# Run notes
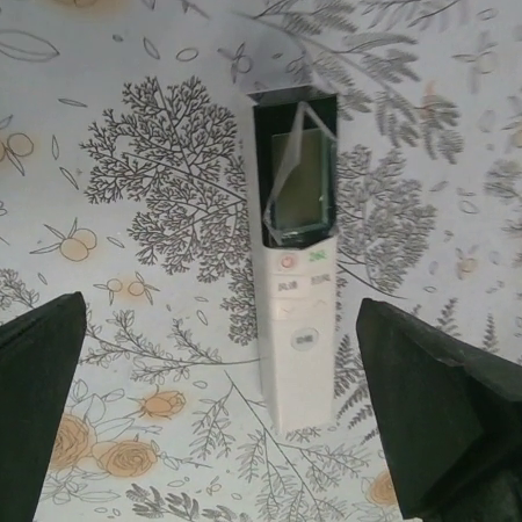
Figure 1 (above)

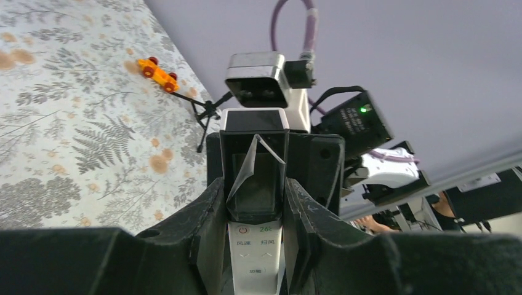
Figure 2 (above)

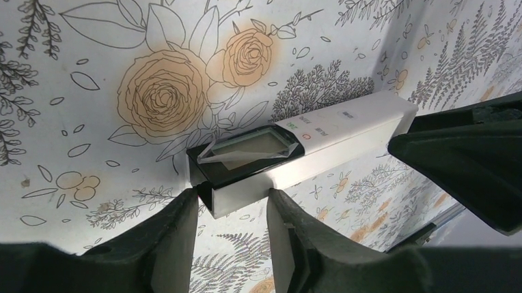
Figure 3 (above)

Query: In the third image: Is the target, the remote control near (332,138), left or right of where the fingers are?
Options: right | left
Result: right
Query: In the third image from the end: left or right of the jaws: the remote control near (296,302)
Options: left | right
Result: right
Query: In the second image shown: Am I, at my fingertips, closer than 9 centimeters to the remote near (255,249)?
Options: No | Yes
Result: Yes
